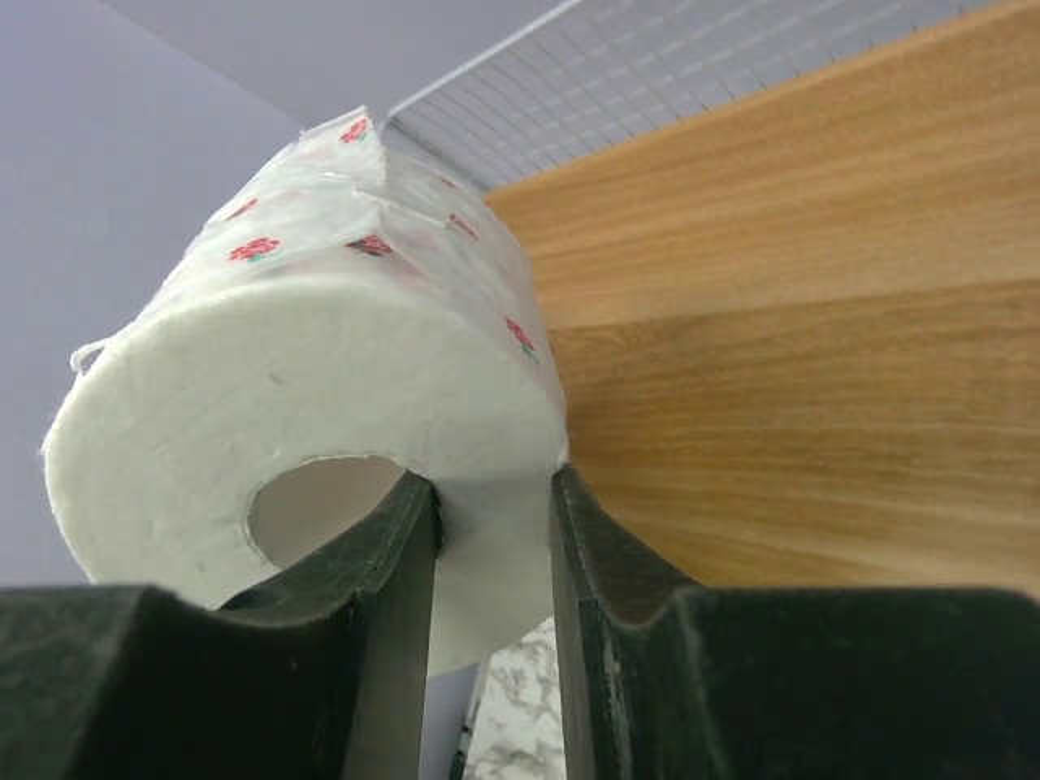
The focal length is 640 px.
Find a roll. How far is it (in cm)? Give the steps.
Pixel: (345, 333)
Edges: (135, 319), (566, 438)
Size in pixels = √((566 − 135)² + (438 − 319)²) = 447 px
Actual size ≈ 7.9 cm
Distance from the camera = focal length × actual size ÷ size in pixels = 640 × 7.9 ÷ 447 = 11.3 cm
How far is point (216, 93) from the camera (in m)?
0.694
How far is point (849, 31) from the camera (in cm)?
21.3
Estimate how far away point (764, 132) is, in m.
0.236
